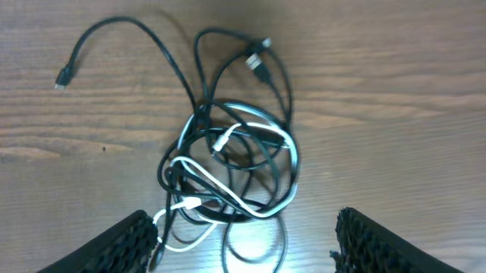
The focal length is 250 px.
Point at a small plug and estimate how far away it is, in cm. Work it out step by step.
Location: (64, 76)
Endpoints: (58, 89), (70, 67)
Apparent size = √((70 - 58)² + (89 - 67)²) = 25 px
True size ≈ 2.8 cm
Distance = focal length × true size / apparent size = 250 × 2.8 / 25 = 28.0 cm
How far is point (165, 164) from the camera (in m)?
0.27
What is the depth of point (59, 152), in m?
0.26
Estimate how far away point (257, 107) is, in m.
0.28
